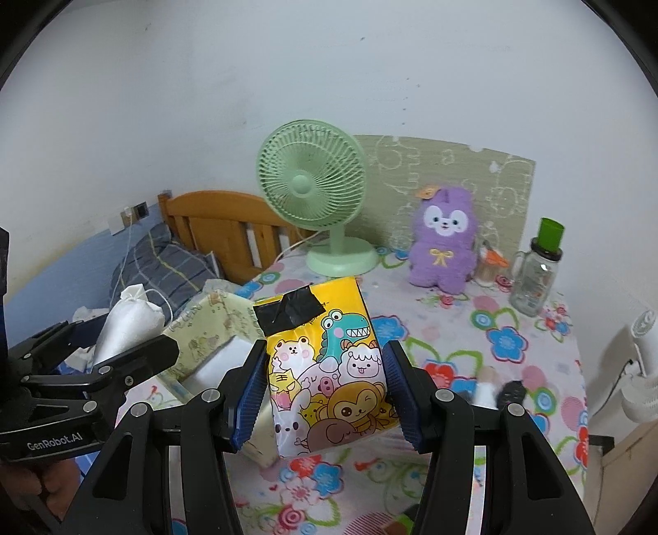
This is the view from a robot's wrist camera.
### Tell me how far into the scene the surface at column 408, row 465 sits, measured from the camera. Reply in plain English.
The z-distance from the camera to the surface at column 408, row 465 is 8.5 inches.

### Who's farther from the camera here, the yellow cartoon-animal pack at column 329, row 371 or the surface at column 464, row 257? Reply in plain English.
Measured from the camera, the farther of the yellow cartoon-animal pack at column 329, row 371 and the surface at column 464, row 257 is the surface at column 464, row 257.

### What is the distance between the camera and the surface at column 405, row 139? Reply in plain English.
In this image, the depth of the surface at column 405, row 139 is roughly 18.8 inches.

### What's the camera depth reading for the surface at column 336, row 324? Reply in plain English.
The surface at column 336, row 324 has a depth from the camera of 4.3 inches.

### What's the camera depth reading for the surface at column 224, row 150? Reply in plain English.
The estimated depth of the surface at column 224, row 150 from the camera is 29.5 inches.

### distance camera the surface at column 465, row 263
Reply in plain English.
Along the camera's viewing axis, the surface at column 465, row 263 is 17.2 inches out.

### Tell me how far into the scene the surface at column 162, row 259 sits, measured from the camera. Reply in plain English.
Looking through the camera, the surface at column 162, row 259 is about 37.3 inches away.

